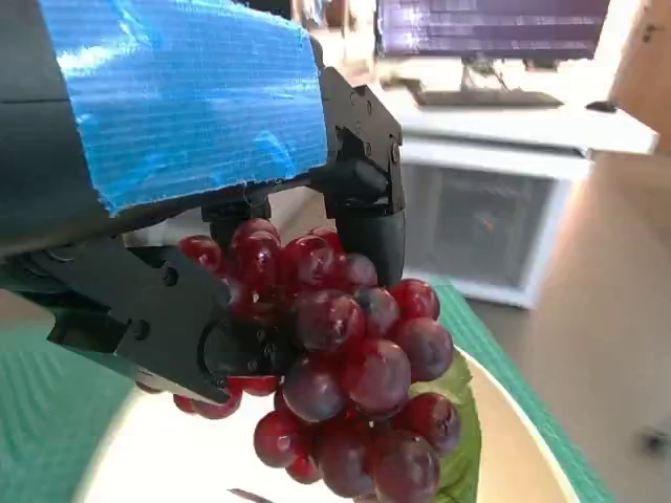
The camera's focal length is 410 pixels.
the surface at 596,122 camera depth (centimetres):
99.3
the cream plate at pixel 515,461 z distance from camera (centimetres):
22.0
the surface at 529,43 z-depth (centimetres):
103.7
